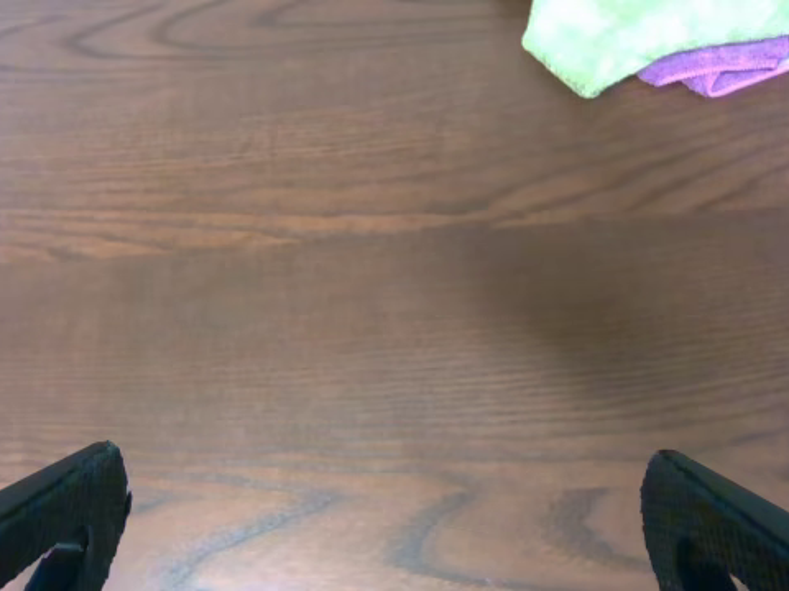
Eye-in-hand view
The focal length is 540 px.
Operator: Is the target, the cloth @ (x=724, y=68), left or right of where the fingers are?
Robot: right
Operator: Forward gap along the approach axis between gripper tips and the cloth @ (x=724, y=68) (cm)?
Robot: 35.6 cm
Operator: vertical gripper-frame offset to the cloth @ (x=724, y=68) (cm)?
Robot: 6.1 cm up
